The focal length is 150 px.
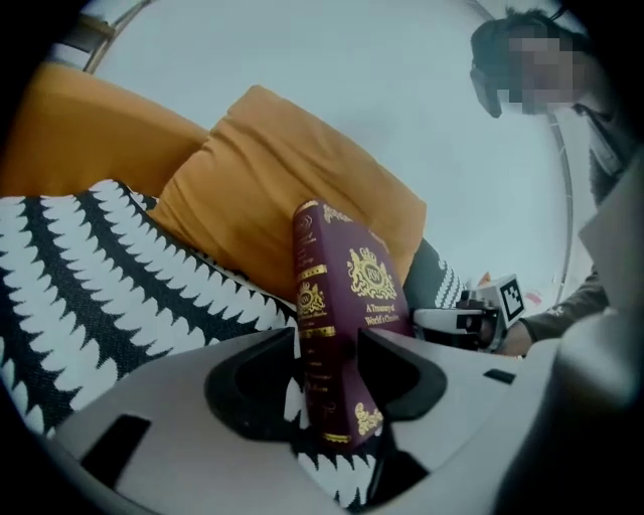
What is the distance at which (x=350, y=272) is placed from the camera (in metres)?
0.126

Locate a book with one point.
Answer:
(338, 292)

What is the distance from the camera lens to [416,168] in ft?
1.742

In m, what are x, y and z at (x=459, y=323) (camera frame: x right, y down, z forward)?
(0.175, 0.086, 0.147)

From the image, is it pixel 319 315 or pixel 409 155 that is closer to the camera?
pixel 319 315

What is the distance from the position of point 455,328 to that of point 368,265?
0.533 feet

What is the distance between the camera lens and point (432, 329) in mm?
170

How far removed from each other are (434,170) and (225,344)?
80.3 centimetres

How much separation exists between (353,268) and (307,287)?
0.041 m

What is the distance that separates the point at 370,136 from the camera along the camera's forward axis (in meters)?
0.482

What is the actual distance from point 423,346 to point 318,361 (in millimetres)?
65

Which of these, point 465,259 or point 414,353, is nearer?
point 414,353

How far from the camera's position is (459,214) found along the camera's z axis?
614mm

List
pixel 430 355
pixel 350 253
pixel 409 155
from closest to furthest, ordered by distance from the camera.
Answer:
pixel 430 355 < pixel 350 253 < pixel 409 155

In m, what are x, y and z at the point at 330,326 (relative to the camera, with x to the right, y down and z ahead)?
(0.005, 0.047, 0.096)

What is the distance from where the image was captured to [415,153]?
1.602 ft

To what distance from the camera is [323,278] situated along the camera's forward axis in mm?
111

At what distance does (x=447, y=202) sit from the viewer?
0.592 m
